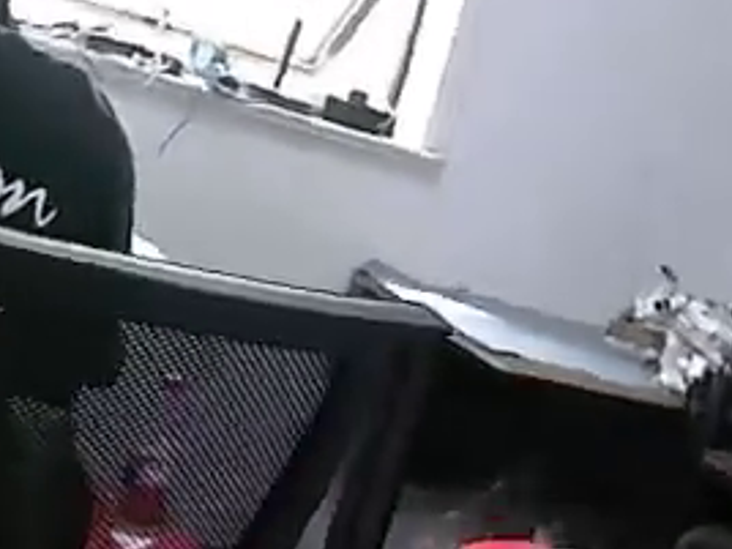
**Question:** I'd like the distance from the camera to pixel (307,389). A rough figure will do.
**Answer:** 71 centimetres.

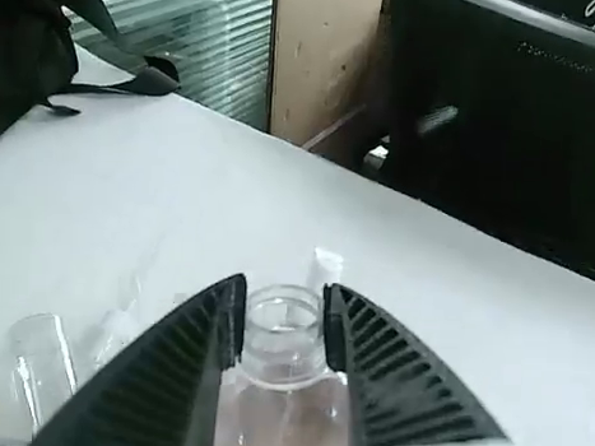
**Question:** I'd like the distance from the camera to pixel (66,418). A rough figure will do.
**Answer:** 8 centimetres.

